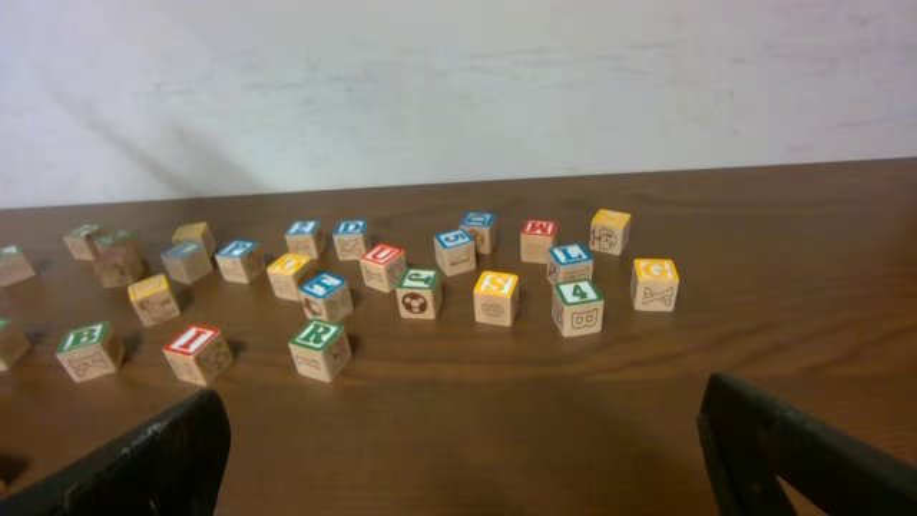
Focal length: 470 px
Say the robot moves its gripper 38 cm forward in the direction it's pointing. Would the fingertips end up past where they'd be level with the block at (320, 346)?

yes

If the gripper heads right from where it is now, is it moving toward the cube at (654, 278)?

yes

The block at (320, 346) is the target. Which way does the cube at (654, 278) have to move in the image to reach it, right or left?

left

